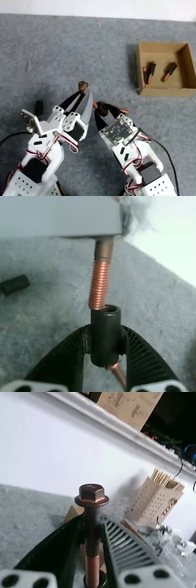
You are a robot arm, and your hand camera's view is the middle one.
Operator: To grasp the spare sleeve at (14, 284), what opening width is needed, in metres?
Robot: About 0.018 metres
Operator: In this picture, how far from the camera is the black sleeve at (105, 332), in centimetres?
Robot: About 11.2 centimetres
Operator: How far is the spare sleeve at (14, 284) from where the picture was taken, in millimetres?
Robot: About 237 millimetres
